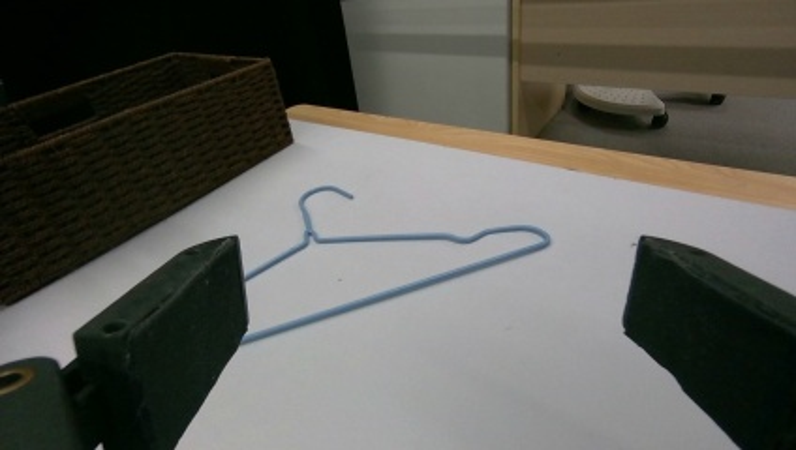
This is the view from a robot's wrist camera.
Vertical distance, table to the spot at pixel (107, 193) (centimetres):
6
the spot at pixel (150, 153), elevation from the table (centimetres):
8
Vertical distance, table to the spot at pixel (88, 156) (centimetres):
10
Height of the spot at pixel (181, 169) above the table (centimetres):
5
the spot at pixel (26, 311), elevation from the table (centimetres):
0
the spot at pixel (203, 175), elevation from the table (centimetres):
3
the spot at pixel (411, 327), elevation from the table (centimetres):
0
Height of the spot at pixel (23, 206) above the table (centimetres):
8
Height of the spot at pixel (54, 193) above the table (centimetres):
8
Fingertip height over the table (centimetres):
16
